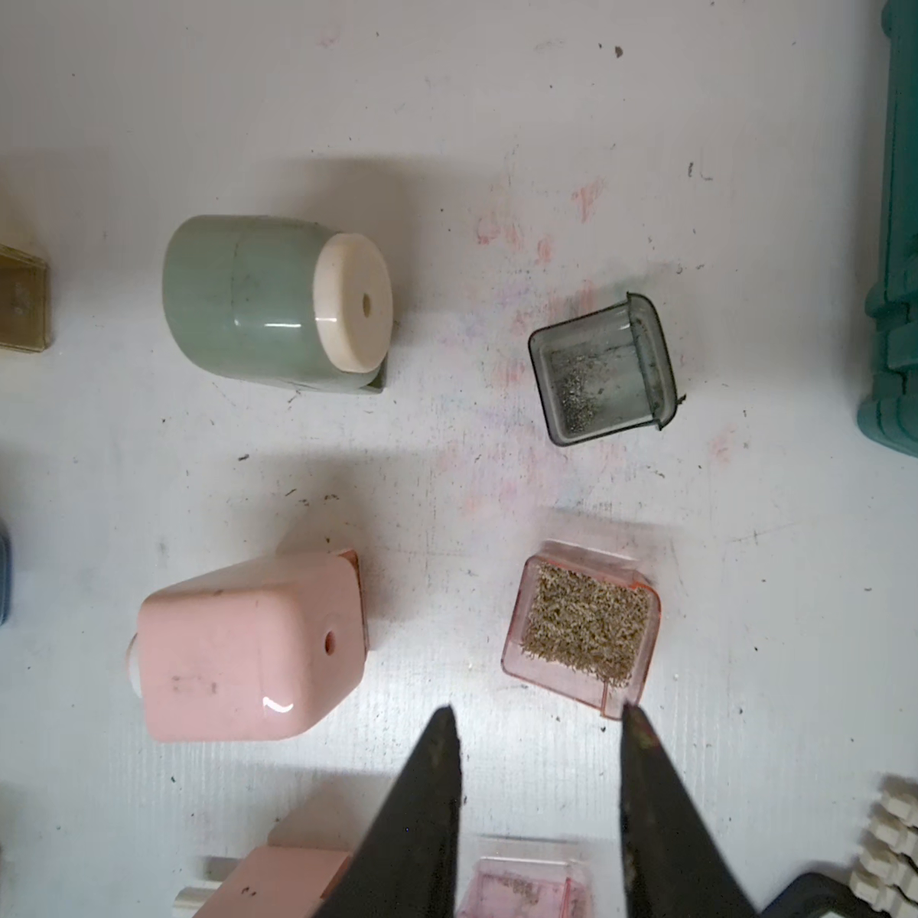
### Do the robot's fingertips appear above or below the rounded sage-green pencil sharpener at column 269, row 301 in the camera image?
below

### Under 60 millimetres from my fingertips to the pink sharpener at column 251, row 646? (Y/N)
N

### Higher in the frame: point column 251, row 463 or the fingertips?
point column 251, row 463

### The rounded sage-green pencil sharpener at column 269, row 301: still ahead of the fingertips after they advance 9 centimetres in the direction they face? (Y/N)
Y

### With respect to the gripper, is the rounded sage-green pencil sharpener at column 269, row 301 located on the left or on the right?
left

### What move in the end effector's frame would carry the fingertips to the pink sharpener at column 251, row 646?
left by 101 millimetres; down by 51 millimetres; forward by 72 millimetres

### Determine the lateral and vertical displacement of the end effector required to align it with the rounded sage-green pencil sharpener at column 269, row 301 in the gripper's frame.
left by 92 millimetres; up by 52 millimetres

